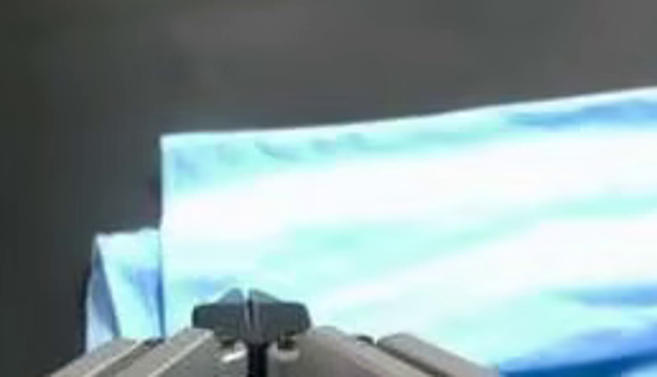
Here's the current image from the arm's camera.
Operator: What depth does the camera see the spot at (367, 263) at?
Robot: 271 millimeters
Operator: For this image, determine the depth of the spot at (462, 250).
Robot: 272 millimeters
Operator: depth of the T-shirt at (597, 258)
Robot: 269 millimeters
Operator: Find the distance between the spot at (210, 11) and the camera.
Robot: 353 millimeters
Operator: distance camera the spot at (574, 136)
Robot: 308 millimeters
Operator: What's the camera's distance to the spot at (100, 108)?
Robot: 314 millimeters
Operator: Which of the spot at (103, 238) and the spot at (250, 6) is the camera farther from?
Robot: the spot at (250, 6)
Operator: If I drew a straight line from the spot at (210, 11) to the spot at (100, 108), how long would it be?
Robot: 70 millimeters
